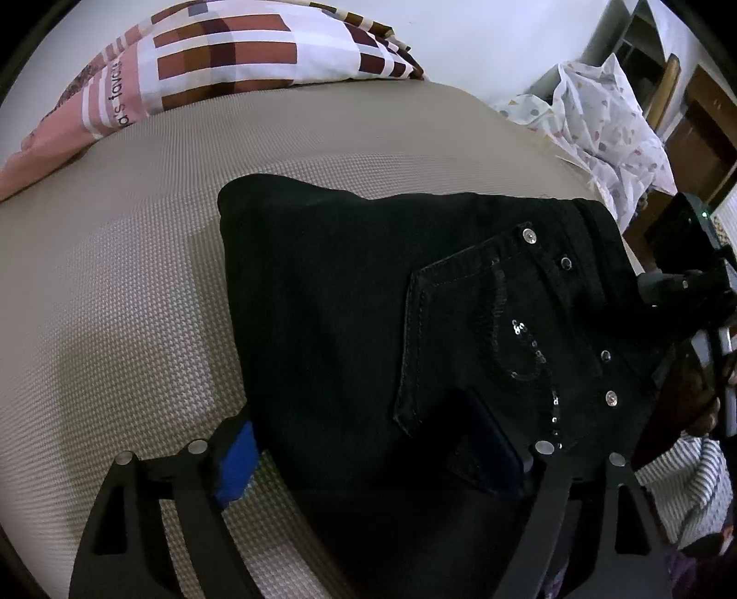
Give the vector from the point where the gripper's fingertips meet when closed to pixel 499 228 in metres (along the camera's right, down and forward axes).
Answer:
(0.068, -0.076, 0.002)

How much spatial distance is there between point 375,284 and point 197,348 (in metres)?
0.083

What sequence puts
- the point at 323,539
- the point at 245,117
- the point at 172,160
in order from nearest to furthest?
1. the point at 323,539
2. the point at 172,160
3. the point at 245,117

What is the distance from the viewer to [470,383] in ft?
0.351

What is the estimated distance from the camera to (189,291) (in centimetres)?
11.8

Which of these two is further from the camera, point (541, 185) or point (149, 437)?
point (541, 185)

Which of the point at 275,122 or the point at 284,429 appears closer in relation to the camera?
the point at 284,429

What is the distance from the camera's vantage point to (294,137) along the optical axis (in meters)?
0.196

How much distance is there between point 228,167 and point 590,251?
24.5 centimetres

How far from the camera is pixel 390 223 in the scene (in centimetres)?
11.6

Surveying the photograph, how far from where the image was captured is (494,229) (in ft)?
0.432

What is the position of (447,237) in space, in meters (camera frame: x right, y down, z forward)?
(0.037, -0.032, 0.125)

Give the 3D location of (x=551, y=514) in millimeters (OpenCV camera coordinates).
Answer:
(41, 46, 40)

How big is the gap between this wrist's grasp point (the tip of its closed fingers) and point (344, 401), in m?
0.040

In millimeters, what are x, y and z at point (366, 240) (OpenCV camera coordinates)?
(-1, -26, 111)

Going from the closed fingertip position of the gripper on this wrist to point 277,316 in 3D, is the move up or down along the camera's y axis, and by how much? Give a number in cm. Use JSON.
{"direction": "up", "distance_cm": 3.1}

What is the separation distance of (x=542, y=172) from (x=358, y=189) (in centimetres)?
30.2

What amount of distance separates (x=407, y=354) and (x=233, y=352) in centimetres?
7.4

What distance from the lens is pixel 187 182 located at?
150mm

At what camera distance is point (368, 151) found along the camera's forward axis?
0.207 meters

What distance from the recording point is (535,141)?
1.287 feet

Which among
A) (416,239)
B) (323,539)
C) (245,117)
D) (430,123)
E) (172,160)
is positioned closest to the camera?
(323,539)

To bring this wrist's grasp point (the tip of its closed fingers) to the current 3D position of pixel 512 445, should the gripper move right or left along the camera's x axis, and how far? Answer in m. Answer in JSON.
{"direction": "right", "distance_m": 0.042}

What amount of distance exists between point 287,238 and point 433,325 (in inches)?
2.62

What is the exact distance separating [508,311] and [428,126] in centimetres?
24.8

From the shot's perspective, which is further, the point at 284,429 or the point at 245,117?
the point at 245,117

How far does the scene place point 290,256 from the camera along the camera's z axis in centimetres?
10.1
